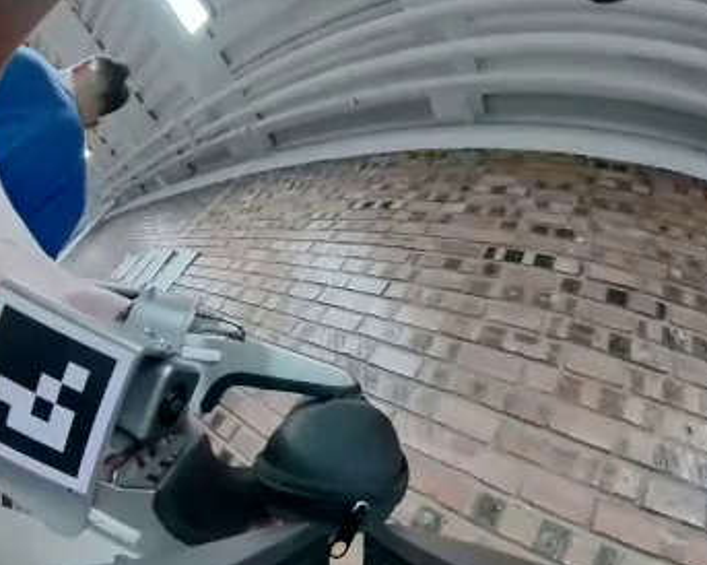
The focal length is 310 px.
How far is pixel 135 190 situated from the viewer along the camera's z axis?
3.876 meters

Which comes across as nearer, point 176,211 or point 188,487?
point 188,487

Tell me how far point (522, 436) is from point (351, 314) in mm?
481

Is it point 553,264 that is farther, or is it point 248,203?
point 248,203

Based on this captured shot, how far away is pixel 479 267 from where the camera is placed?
749 mm

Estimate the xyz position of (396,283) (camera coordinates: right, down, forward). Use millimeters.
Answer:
(111, 1, 806)

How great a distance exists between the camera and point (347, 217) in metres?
1.160

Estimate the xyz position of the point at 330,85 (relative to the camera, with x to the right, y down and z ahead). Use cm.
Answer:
(-11.3, -106.1, 163.2)

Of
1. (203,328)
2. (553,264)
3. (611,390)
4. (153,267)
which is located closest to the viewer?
(203,328)

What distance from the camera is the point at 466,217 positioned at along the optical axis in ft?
3.003

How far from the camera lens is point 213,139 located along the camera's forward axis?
247.6 cm

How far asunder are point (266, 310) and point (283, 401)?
0.349 metres

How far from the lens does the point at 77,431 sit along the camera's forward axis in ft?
0.217

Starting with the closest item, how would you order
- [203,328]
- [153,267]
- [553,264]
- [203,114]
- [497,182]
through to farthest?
[203,328], [553,264], [497,182], [153,267], [203,114]

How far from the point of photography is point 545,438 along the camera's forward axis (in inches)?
16.25

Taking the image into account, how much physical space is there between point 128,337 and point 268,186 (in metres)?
1.855

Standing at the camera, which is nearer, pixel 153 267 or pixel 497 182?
pixel 497 182

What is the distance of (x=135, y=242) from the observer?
2.473 m

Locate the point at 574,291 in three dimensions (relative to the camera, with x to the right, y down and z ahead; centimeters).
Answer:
(47.2, -0.4, 60.3)

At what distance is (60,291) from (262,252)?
3.742 ft

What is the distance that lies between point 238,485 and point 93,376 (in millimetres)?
84

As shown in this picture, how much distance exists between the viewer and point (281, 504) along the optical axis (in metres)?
0.104

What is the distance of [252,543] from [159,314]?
10.5 centimetres
